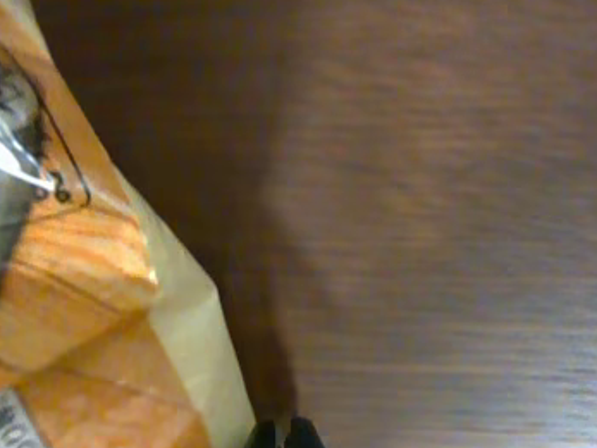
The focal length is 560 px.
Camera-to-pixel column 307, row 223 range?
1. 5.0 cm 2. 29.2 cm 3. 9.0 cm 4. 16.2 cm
3

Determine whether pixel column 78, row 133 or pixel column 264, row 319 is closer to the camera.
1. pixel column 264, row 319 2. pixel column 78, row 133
2

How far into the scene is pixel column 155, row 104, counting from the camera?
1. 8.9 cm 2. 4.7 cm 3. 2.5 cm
1

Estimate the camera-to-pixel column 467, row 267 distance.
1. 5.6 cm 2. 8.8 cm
2

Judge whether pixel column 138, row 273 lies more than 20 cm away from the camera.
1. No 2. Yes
1

